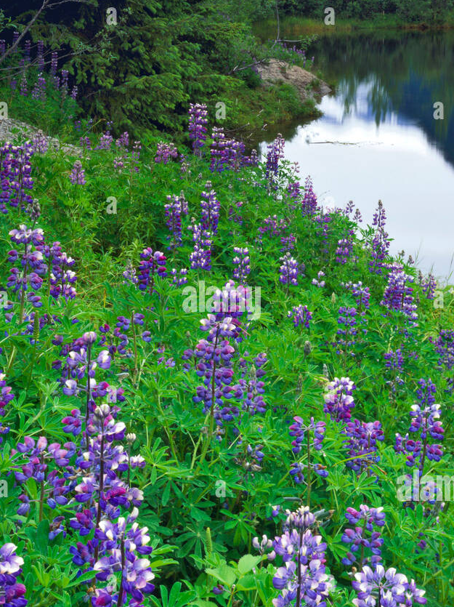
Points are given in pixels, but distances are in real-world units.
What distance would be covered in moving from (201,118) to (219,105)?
6051 millimetres

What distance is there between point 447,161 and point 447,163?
0.39m

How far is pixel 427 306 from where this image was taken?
27.0 ft

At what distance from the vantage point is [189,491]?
304 cm

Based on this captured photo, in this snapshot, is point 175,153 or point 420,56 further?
point 420,56

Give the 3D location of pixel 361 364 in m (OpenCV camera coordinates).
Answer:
(1.11, 0.51, 5.59)

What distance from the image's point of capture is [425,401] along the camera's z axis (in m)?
5.08

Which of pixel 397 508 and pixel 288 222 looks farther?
pixel 288 222

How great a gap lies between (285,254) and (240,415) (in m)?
4.35

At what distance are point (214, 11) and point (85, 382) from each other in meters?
15.2

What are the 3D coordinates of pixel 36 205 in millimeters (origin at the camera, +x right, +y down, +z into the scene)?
(-1795, -919, 6437)

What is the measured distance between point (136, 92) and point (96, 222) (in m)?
6.96

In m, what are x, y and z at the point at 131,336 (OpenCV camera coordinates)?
(-0.65, 0.23, 4.61)

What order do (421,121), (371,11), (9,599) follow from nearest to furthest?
1. (9,599)
2. (421,121)
3. (371,11)

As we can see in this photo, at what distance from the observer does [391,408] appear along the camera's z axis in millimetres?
4859

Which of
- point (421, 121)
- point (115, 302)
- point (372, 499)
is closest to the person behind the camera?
point (372, 499)

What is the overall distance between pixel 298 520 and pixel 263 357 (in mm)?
2196

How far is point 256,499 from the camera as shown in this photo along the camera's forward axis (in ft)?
10.2

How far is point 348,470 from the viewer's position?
11.3 feet

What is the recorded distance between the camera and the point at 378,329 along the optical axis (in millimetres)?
6042

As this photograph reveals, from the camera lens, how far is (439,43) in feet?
168

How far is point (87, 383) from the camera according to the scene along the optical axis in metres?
2.78

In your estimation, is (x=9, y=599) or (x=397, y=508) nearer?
(x=9, y=599)
